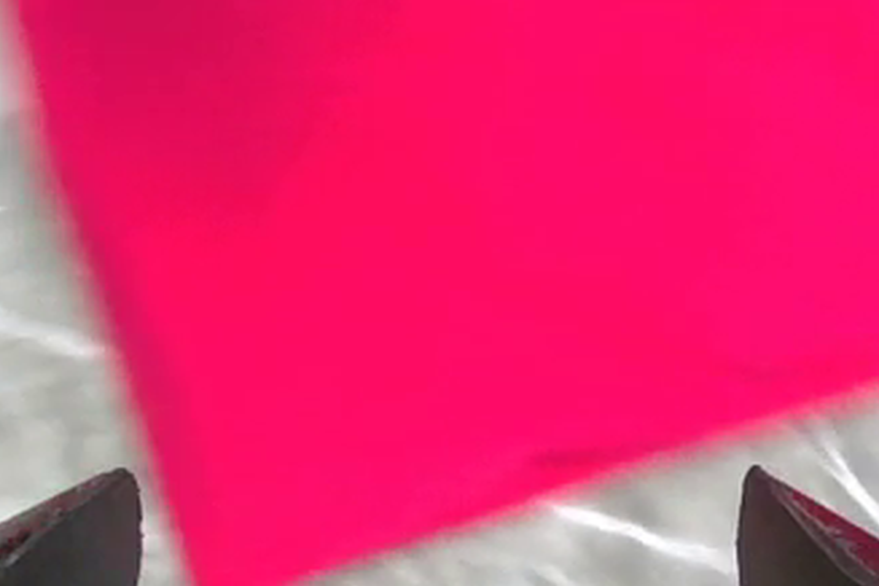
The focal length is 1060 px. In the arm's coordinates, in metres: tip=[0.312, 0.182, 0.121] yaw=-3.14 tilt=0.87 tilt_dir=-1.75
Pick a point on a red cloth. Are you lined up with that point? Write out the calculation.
Red cloth: pixel (547, 108)
Where the gripper would land, going straight down: (356, 438)
Error right in the picture ≈ 0.047 m
Error up in the picture ≈ 0.080 m
Picture right, in the arm's axes = (cos(yaw), sin(yaw)) = (cos(-3.14), sin(-3.14)) = (-1.000, -0.002)
Picture up, in the arm's axes = (-sin(yaw), cos(yaw)) = (0.002, -1.000)
Move = error right × picture right + error up × picture up = 0.047 × (-1.000, -0.002) + 0.080 × (0.002, -1.000) = (-0.047, -0.080) m
Goal = tip + move = (0.312, 0.182) + (-0.047, -0.080) = (0.265, 0.102) m
Length of the move = √((-0.047)² + (-0.080)²) = 0.093 m
Lined up (within 0.02 m)? 0.093 ≥ 0.02, so no
